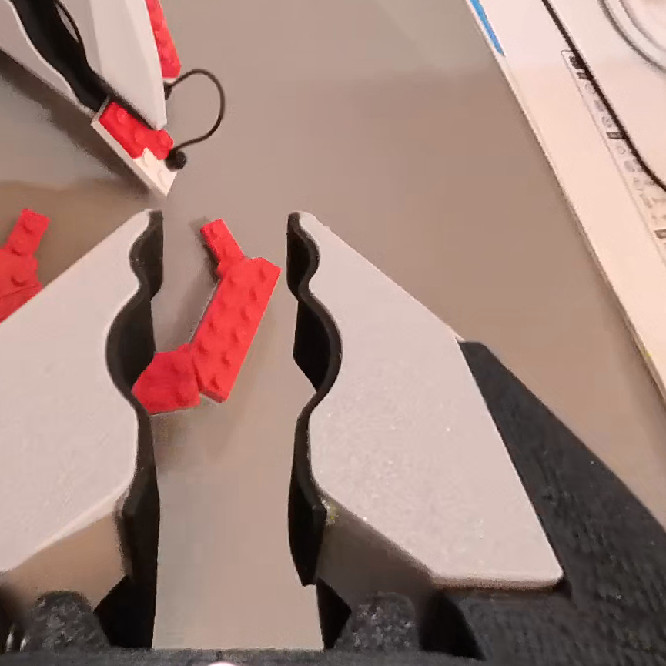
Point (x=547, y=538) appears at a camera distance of 7.4 centimeters.
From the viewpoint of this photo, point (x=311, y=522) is 7.6 centimeters away.
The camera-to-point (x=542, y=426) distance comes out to 8.7 centimeters.
